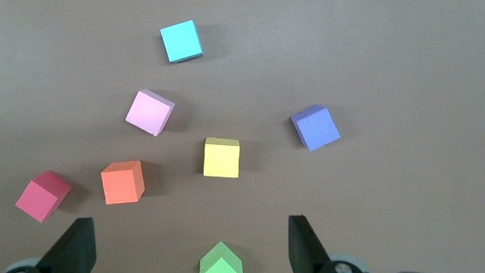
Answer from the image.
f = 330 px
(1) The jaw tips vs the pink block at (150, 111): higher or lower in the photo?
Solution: lower
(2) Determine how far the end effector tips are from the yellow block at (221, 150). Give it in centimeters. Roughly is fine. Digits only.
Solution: 43
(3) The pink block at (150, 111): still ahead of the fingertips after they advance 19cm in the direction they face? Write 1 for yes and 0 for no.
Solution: 1
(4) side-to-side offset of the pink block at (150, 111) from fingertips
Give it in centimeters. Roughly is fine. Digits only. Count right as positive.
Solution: -10
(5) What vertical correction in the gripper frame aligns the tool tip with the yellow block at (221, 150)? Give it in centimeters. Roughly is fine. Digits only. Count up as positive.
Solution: -8
